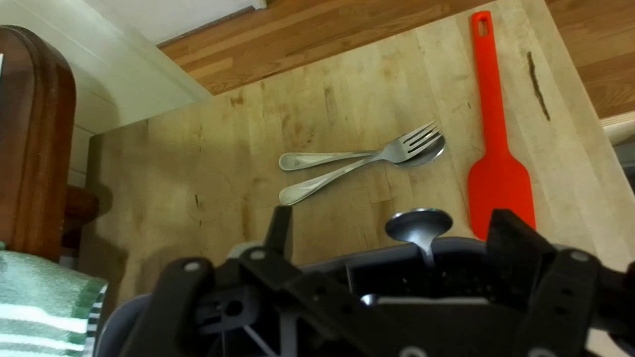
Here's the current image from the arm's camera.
Distance of the fork near (397, 150) from the lens in inches?
=> 15.6 inches.
Distance of point (454, 327) from the lens in inches?
=> 3.4 inches.
Distance of point (476, 24) from the lens in inches?
=> 16.1 inches.
Distance of point (462, 185) from the lens in inches?
=> 14.6 inches.
